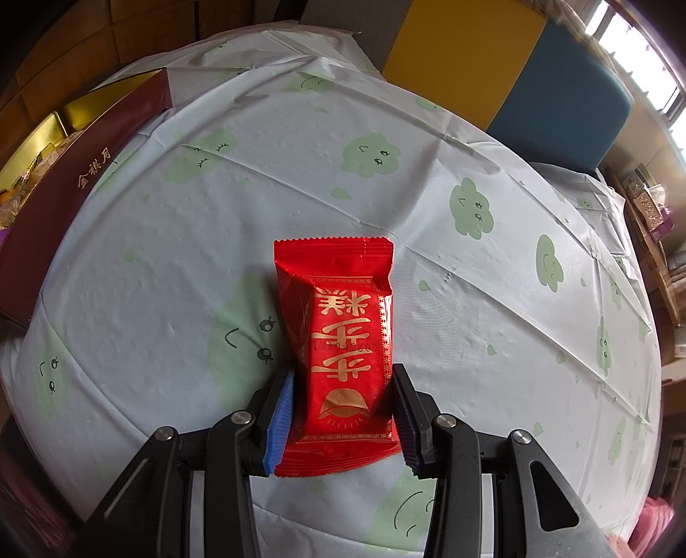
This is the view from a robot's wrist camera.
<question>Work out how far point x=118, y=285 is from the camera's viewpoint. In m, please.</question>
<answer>Somewhere near 0.112 m.</answer>
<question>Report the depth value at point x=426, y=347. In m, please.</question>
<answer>Looks like 0.136 m.</answer>
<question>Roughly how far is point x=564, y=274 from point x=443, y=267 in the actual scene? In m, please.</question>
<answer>It comes to 0.156 m.</answer>
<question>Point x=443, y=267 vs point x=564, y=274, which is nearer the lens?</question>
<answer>Point x=443, y=267.</answer>
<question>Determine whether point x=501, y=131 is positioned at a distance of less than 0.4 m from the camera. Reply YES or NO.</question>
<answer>NO.</answer>
